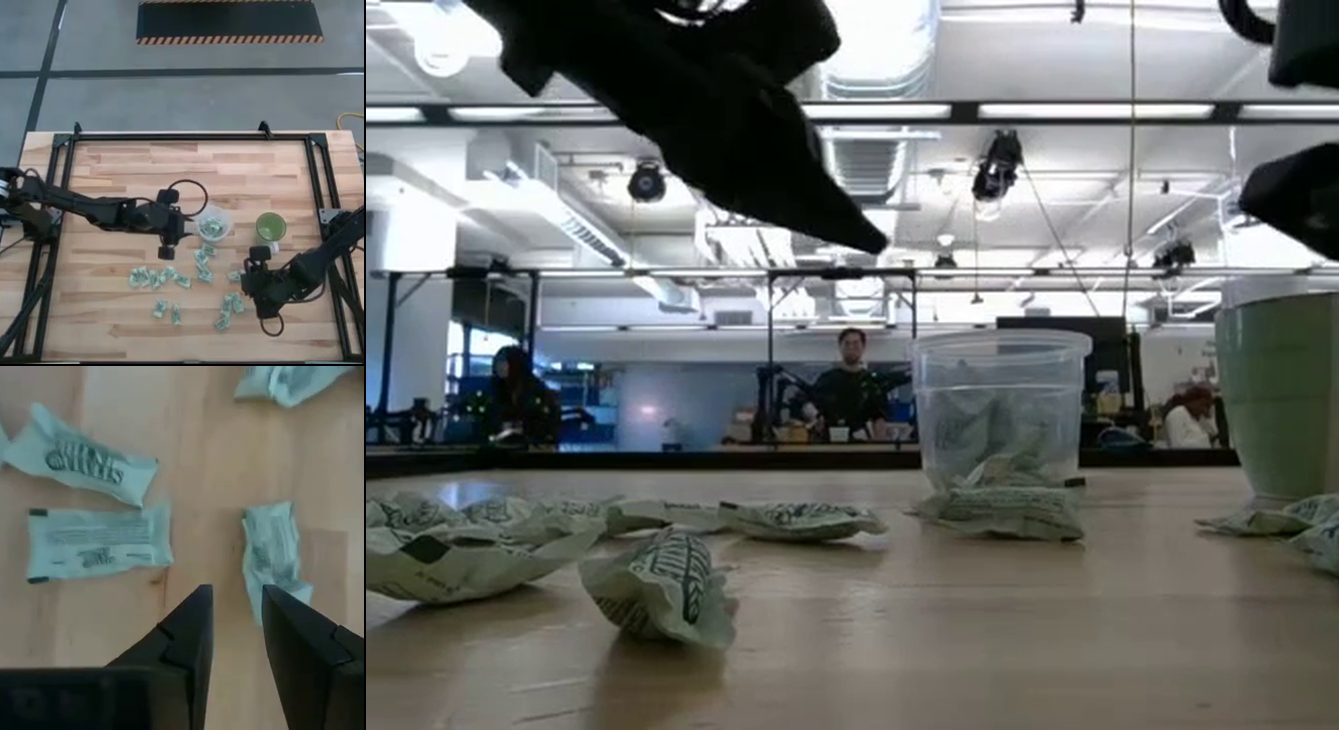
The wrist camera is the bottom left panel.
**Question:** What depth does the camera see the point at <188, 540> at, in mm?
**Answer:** 152 millimeters

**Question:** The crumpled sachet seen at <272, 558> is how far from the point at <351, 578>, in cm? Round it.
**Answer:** 4 centimeters

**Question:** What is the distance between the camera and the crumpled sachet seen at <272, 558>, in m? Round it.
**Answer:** 0.15 meters

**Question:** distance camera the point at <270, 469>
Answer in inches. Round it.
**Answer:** 6 inches

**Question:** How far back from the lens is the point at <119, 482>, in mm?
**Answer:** 142 millimeters

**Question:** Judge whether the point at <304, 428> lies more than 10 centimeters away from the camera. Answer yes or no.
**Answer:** yes

